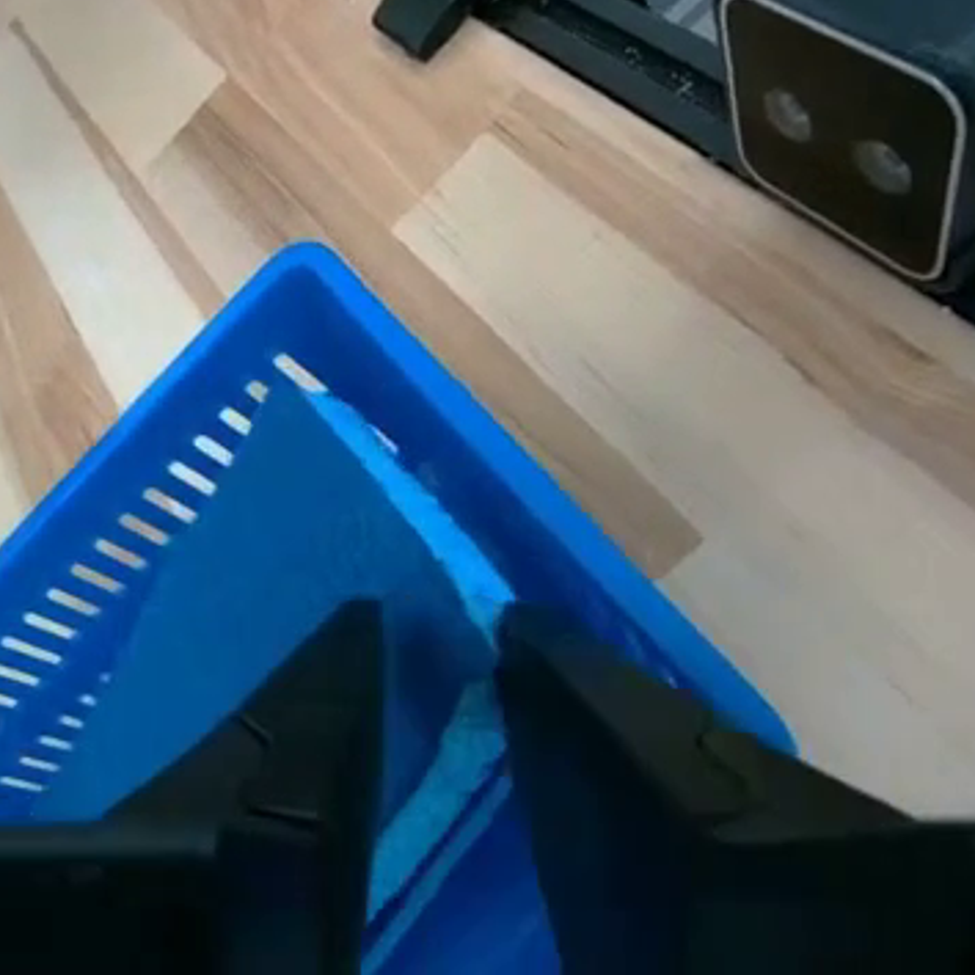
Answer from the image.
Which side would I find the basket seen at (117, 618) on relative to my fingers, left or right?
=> Looks like left.
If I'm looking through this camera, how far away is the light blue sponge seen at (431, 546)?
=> About 0.113 metres from the camera.
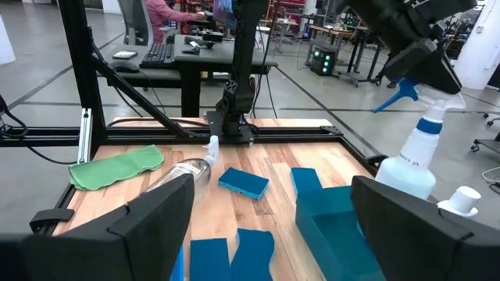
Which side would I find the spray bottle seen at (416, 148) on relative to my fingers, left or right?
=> Looks like right.
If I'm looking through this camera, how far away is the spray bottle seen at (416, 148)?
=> About 0.407 metres from the camera.
